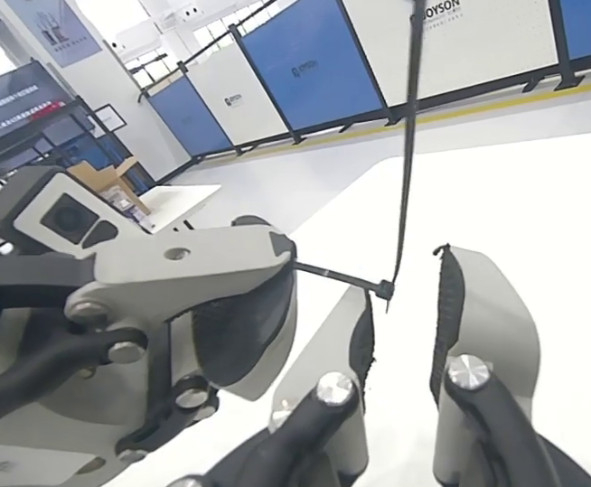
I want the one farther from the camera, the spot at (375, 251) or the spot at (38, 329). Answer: The spot at (375, 251).
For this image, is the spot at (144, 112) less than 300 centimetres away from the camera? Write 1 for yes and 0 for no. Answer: 0
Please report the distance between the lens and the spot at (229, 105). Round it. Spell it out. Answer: Four hundred sixty-one centimetres.
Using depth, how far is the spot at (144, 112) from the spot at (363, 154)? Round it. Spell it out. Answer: Three hundred thirty-eight centimetres.
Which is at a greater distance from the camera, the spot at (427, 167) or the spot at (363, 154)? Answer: The spot at (363, 154).
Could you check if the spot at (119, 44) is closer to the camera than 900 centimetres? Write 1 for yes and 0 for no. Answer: 1
